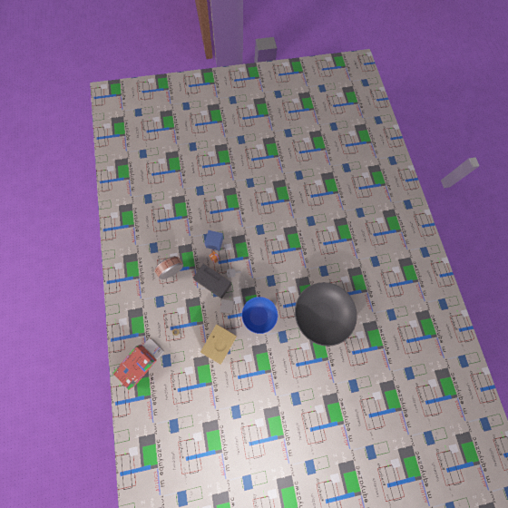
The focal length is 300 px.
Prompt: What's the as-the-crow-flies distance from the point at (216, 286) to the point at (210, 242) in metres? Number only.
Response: 0.14

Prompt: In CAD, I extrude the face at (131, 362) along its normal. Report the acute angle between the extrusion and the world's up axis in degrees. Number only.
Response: 12

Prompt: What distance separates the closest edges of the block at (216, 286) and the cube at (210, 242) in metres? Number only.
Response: 0.06

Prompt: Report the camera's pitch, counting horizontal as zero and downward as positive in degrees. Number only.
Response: 75

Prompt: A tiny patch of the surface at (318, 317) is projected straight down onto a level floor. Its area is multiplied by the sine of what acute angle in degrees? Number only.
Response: 90

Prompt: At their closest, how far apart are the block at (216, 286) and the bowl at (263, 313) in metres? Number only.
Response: 0.07

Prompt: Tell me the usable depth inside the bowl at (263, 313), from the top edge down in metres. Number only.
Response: 0.05

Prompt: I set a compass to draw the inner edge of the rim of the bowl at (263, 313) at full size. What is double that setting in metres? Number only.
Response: 0.11

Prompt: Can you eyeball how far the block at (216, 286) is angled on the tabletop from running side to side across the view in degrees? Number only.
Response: 33

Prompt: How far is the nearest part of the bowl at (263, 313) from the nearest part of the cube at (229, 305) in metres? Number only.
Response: 0.03

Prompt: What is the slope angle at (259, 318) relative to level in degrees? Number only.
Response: 0

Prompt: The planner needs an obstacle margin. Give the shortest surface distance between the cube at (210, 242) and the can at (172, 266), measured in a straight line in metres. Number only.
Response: 0.09

